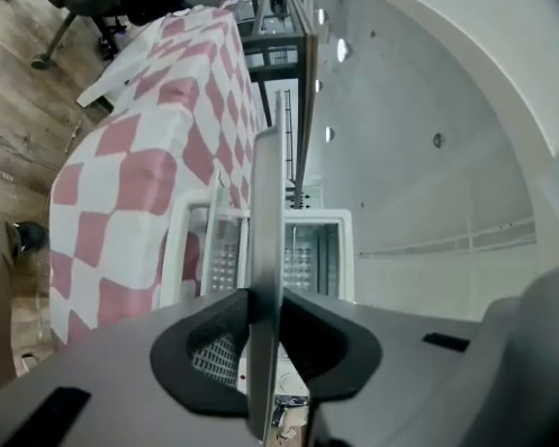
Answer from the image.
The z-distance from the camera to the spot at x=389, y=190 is 158.6 in.
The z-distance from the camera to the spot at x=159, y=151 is 6.0 in.
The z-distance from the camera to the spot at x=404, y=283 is 129.8 in.
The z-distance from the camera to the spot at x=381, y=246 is 175.7 in.
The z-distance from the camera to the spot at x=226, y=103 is 12.3 in.
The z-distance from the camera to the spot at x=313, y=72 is 22.4 in.
